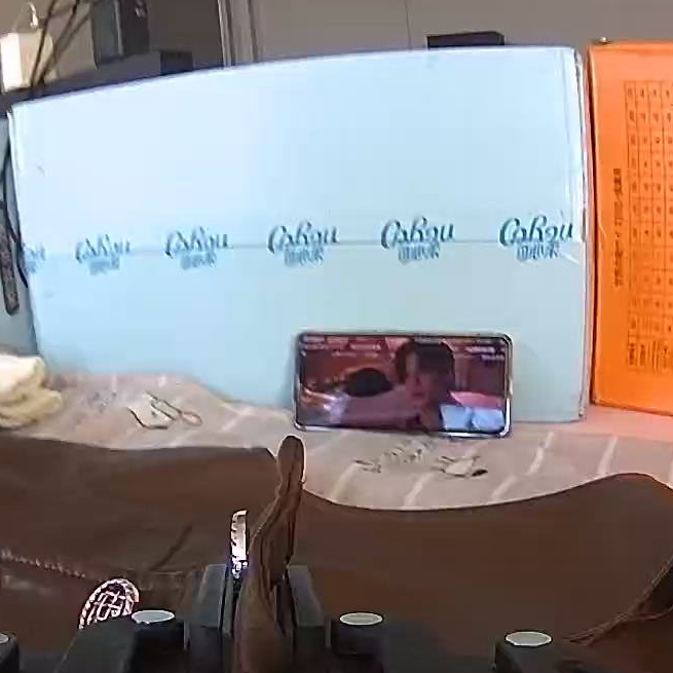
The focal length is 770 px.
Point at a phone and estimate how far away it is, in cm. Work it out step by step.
Pixel: (357, 381)
Edges: (295, 381), (511, 385)
Size in the image = √((511 − 295)² + (385 − 381)²) = 216 px
True size ≈ 16.2 cm
Depth = focal length × true size ÷ size in the image = 770 × 16.2 ÷ 216 = 57.8 cm
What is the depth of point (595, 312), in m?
0.558
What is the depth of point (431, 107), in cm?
50.5
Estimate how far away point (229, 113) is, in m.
0.556
